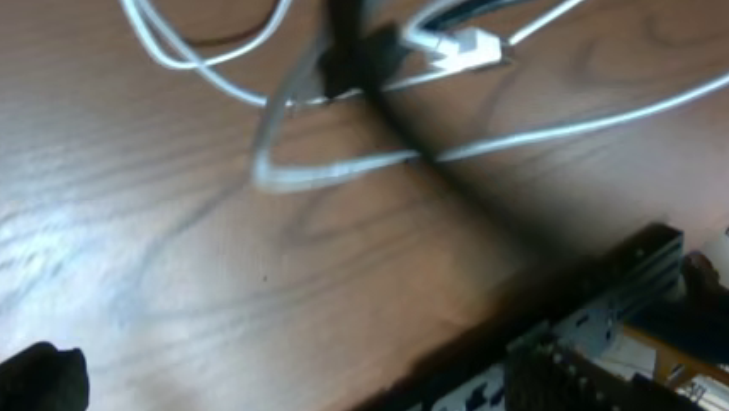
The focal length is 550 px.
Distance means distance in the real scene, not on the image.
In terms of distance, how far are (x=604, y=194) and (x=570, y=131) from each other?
0.085 meters

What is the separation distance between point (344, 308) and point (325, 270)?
1.35 inches

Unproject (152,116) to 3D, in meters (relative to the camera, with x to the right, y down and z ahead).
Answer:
(-0.097, -0.041, 0.241)

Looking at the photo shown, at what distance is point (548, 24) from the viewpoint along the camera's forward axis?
364 millimetres

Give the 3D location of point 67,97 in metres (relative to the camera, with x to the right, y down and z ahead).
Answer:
(-0.125, -0.045, 0.217)

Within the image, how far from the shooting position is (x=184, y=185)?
0.262 metres

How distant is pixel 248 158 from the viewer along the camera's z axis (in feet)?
0.909

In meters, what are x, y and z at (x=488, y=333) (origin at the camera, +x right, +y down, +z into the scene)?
(0.096, 0.101, 0.454)

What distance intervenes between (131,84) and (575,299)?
386 mm

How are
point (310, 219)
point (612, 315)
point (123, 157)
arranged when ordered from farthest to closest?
point (612, 315) > point (310, 219) > point (123, 157)

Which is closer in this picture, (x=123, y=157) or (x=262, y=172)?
(x=123, y=157)

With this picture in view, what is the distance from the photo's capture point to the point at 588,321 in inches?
18.66

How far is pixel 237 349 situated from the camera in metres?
0.319

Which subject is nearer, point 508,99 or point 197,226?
point 197,226

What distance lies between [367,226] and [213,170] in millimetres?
110

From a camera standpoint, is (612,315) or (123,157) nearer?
(123,157)

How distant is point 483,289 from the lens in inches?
16.94

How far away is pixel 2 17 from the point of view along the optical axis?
7.63 inches

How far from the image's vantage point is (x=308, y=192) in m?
0.306

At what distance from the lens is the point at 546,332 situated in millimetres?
449

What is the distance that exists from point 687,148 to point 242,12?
43.9 centimetres

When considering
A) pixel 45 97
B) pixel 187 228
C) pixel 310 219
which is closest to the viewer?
pixel 45 97

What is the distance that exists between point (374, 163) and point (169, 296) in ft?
0.448
